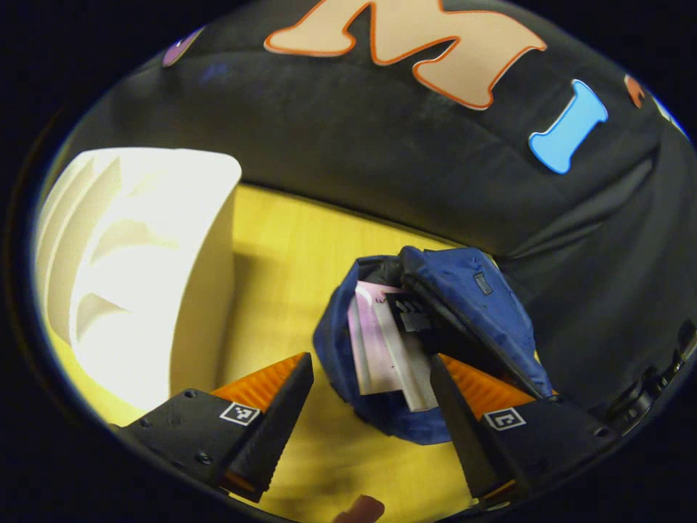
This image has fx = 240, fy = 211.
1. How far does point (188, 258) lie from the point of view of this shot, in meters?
Roughly 0.123 m.
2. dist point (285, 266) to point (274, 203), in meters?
Roughly 0.169 m.
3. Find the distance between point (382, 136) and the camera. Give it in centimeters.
Roughly 32.2 cm.
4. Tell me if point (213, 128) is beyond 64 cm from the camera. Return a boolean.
False
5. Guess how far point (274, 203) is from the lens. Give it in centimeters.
Roughly 43.5 cm.
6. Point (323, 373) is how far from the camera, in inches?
Roughly 10.5 in.
